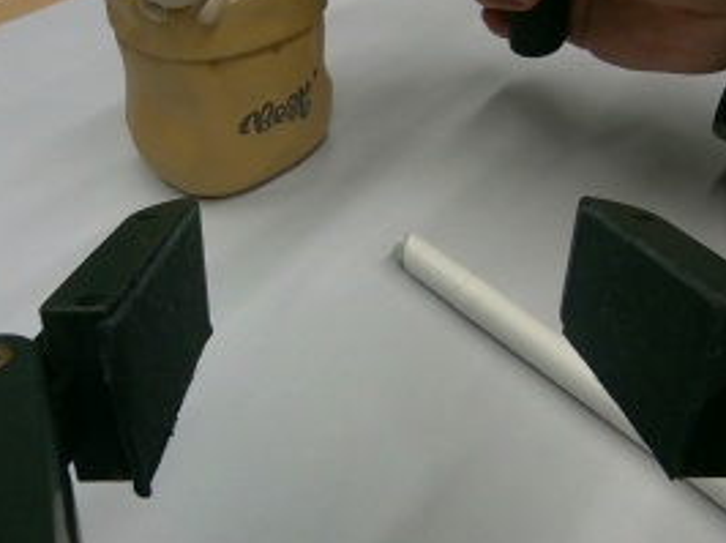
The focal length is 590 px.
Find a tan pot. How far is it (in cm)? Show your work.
Position in the image: (227, 80)
Edges: (126, 88), (322, 51)
Size in pixels = √((322 - 126)² + (88 - 51)²) = 199 px
Real size ≈ 7.5 cm
Depth = focal length · real size / size in pixels = 590 · 7.5 / 199 = 22.2 cm
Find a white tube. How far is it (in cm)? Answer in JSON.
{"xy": [541, 345], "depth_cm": 18.2}
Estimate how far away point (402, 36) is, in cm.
32.7
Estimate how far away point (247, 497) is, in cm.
16.2
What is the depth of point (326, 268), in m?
0.217
